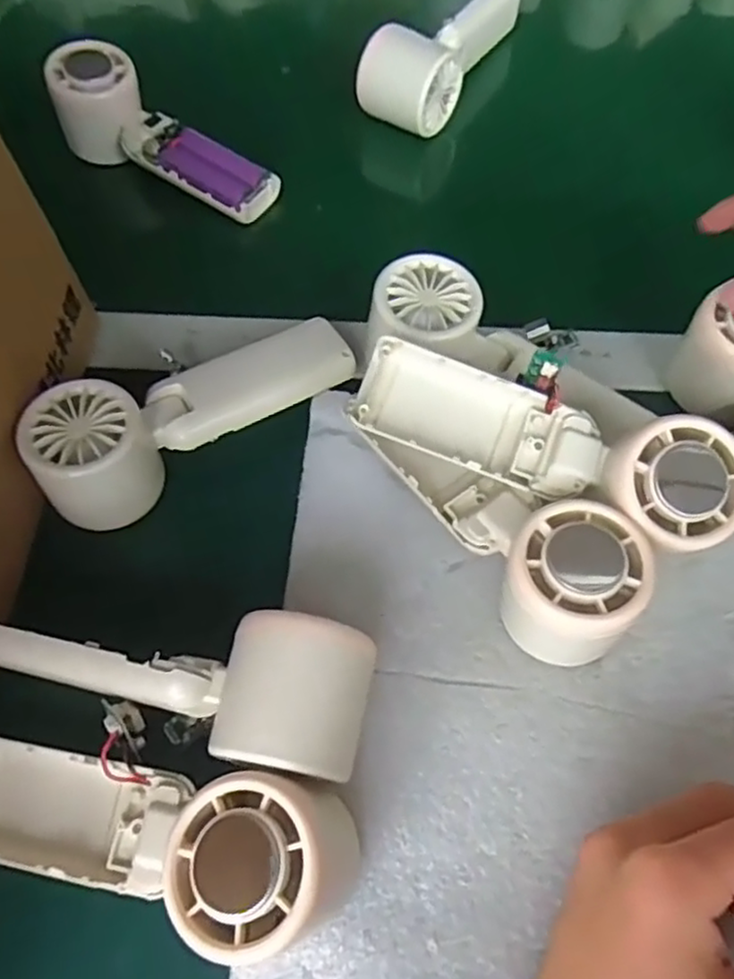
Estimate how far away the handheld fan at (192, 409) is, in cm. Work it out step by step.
Endpoints: (51, 503), (327, 320)
Real size ≈ 16.7 cm
Size in the image = √((327 − 51)² + (503 − 320)²) = 331 px
Focal length ≈ 700 px
Distance from the camera = focal length × real size / size in the image = 700 × 16.7 / 331 = 35.3 cm
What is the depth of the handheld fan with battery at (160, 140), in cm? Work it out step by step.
Endpoints: (48, 55), (254, 222)
Real size ≈ 17.8 cm
Size in the image = √((254 − 48)² + (222 − 55)²) = 265 px
Distance from the camera = focal length × real size / size in the image = 700 × 17.8 / 265 = 47.0 cm
